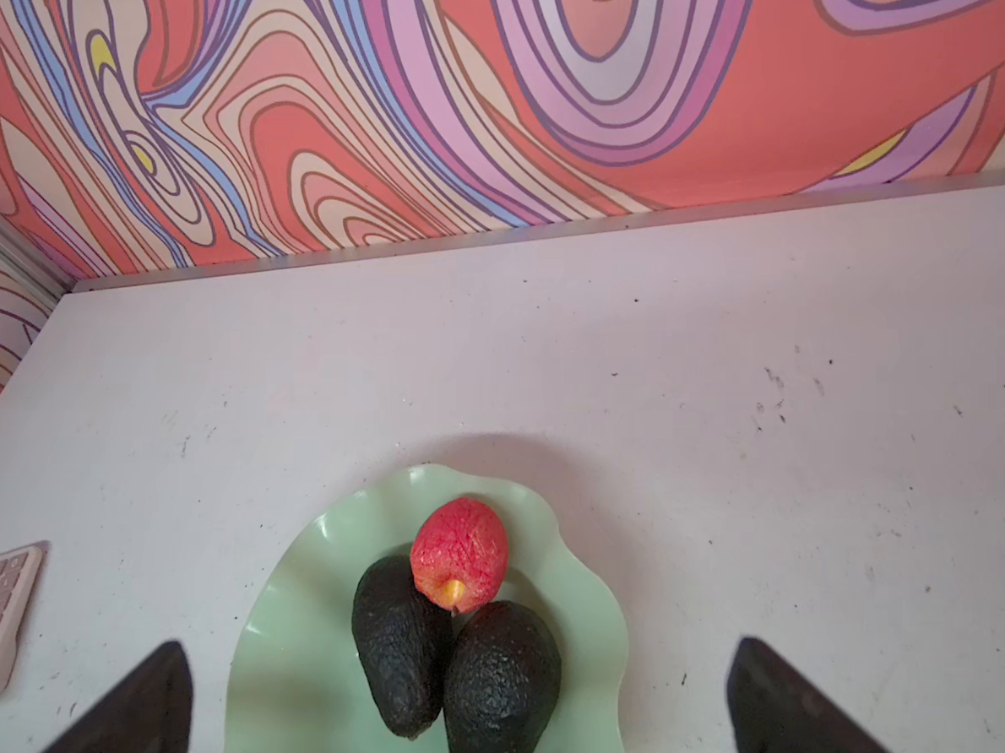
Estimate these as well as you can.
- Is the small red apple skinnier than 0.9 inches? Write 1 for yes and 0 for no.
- 0
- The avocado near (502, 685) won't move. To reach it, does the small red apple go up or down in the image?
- down
